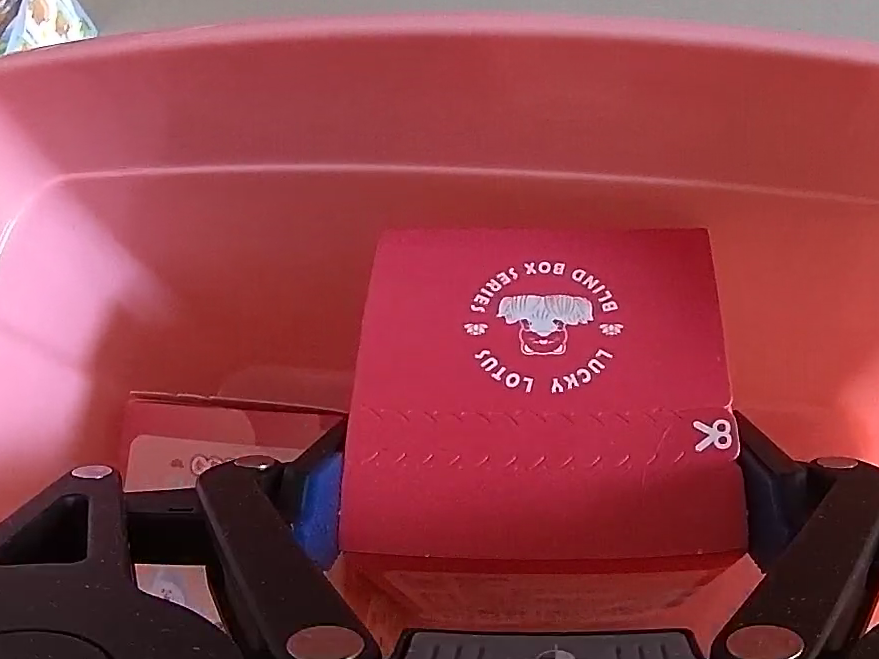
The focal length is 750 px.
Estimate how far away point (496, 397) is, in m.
0.115
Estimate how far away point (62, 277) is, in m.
0.172
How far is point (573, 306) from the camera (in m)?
0.123
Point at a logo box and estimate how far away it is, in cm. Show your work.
Location: (544, 401)
Edges: (348, 428), (735, 428)
Size in pixels = 735 − 348 = 387 px
Actual size ≈ 6.0 cm
Distance from the camera = focal length × actual size ÷ size in pixels = 750 × 6.0 ÷ 387 = 11.6 cm
